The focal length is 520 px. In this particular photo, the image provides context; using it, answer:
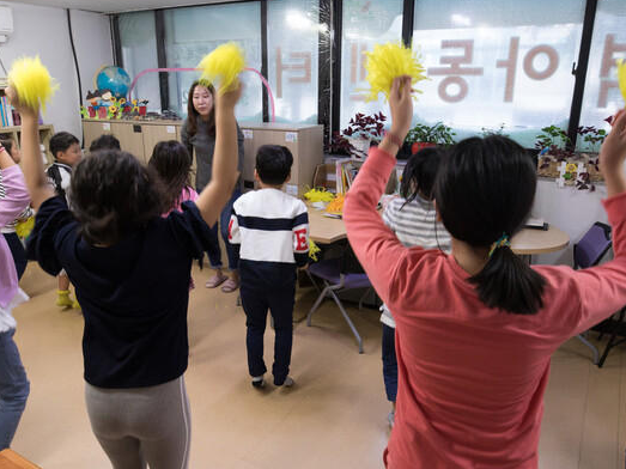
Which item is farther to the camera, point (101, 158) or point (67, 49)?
point (67, 49)

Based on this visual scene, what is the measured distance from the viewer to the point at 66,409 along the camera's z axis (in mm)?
2740

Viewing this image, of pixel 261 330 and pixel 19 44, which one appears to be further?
pixel 19 44

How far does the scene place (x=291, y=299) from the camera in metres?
2.89

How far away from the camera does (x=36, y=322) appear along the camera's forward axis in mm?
3798

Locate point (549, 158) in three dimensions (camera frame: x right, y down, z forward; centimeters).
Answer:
(173, -55, 402)

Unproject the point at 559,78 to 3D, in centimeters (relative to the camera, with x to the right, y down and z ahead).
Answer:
(185, -117, 417)

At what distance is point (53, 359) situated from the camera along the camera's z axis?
3268 millimetres

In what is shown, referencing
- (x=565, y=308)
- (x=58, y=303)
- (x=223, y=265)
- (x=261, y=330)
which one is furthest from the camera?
(x=223, y=265)

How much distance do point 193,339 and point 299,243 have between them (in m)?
1.38

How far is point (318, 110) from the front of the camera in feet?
16.8

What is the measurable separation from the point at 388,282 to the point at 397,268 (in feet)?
0.11

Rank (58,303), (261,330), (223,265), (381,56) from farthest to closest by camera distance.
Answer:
(223,265)
(58,303)
(261,330)
(381,56)

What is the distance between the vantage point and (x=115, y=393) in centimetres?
134

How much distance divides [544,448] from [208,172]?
10.4 feet

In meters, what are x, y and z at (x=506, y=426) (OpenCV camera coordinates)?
(0.39, 0.39, 1.07)

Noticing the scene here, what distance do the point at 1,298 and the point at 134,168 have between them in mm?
1160

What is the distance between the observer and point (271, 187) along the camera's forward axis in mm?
2872

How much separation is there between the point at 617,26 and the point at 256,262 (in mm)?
3154

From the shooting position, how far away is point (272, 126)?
4.69 metres

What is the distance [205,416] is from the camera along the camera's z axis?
2715 mm

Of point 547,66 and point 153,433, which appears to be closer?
point 153,433

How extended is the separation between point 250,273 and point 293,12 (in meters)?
3.18
